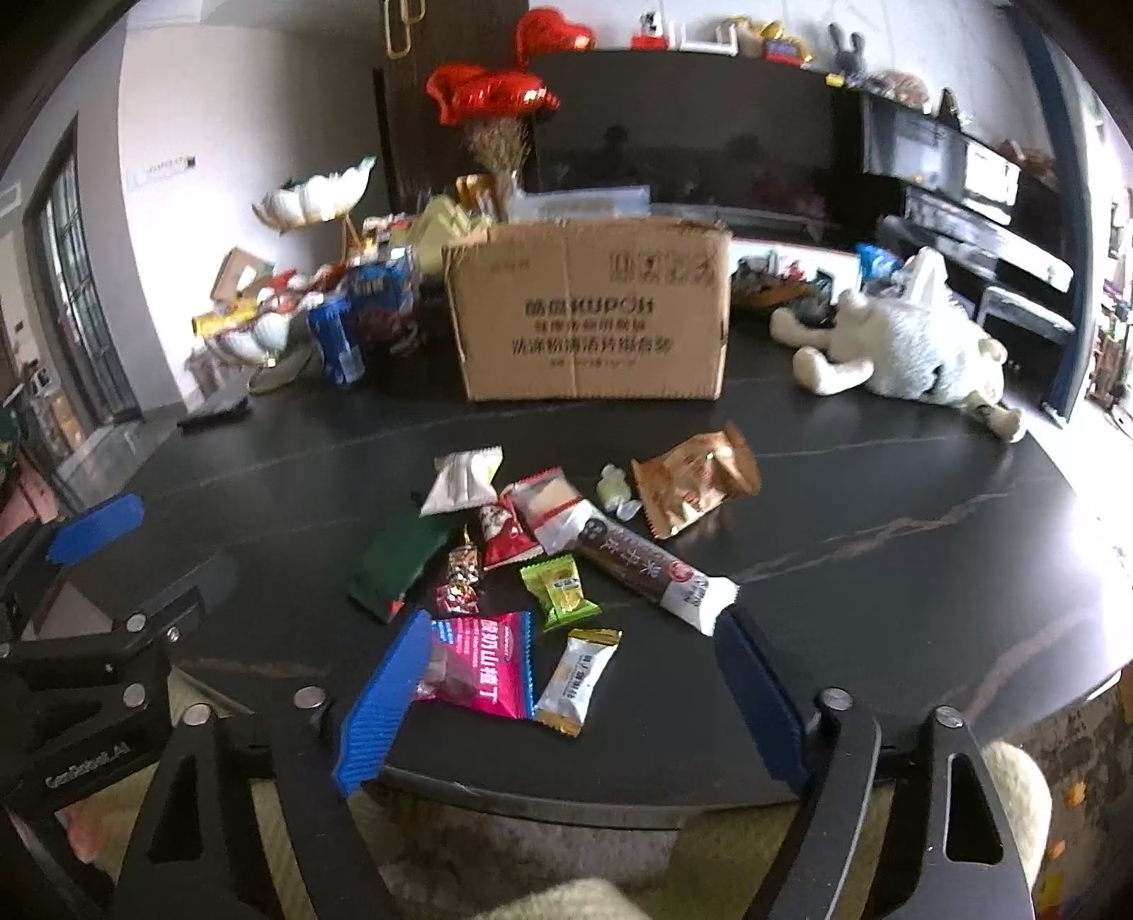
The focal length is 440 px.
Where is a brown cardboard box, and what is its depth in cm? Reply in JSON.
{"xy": [580, 308], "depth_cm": 32.8}
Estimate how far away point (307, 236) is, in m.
2.20
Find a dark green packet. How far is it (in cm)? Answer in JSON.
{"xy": [395, 560], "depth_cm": 25.5}
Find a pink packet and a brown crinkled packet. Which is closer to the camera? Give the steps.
Pink packet: at (481, 656), depth ≈ 19.4 cm
Brown crinkled packet: at (706, 470), depth ≈ 25.7 cm
Comparison: 19.4 < 25.7
Closer to the camera: pink packet
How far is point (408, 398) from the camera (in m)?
0.43
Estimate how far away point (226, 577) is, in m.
0.11
